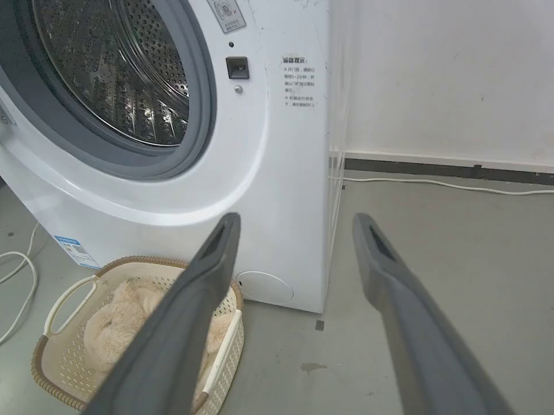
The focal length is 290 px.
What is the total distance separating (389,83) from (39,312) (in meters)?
1.029

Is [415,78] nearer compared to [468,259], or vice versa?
[468,259]

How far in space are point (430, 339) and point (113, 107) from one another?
629 mm

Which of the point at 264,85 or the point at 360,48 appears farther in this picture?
the point at 360,48

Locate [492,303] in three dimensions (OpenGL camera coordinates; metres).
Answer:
(0.445, -0.199, -0.558)

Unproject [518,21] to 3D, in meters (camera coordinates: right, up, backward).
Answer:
(0.530, 0.409, -0.571)

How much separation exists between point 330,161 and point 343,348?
384 millimetres

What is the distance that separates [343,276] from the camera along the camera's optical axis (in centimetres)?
64.6

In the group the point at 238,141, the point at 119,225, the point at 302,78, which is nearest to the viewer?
the point at 302,78

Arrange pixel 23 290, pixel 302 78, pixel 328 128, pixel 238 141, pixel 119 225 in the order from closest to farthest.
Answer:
1. pixel 302 78
2. pixel 328 128
3. pixel 238 141
4. pixel 119 225
5. pixel 23 290

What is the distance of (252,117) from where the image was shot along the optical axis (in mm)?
324

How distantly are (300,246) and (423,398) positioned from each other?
0.371 meters

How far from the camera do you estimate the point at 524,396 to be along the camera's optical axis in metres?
0.435

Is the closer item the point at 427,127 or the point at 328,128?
the point at 328,128

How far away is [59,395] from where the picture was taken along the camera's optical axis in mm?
372

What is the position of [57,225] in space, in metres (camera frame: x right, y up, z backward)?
(-0.453, -0.038, -0.591)

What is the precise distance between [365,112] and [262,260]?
0.564 metres

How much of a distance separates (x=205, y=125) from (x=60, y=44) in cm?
32.1

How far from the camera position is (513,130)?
28.08 inches

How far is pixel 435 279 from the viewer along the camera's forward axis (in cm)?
61.3

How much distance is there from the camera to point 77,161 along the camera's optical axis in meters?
0.467

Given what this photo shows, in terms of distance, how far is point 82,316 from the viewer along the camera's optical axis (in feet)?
1.643

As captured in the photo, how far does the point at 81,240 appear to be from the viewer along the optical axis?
608 millimetres
